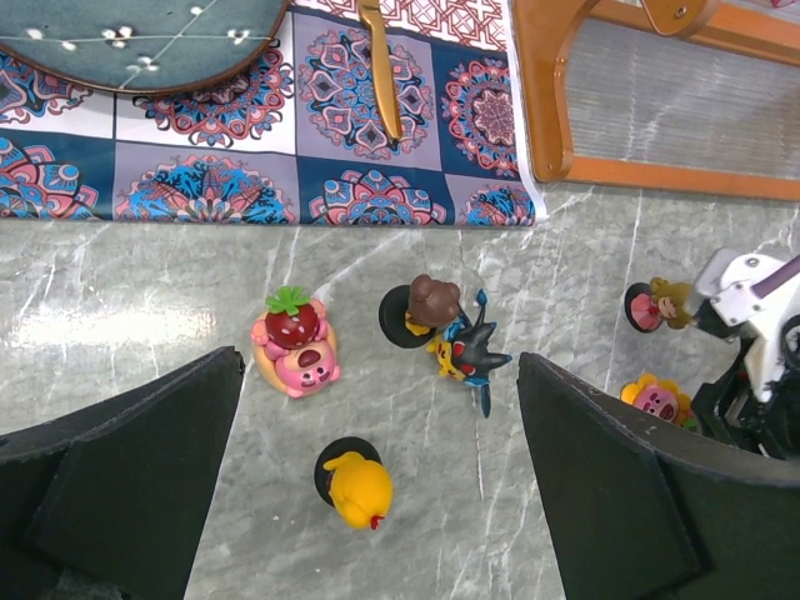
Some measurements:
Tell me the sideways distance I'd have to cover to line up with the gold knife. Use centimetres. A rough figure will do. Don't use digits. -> Two centimetres to the left
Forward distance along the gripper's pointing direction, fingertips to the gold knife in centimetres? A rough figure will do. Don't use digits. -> Thirty-four centimetres
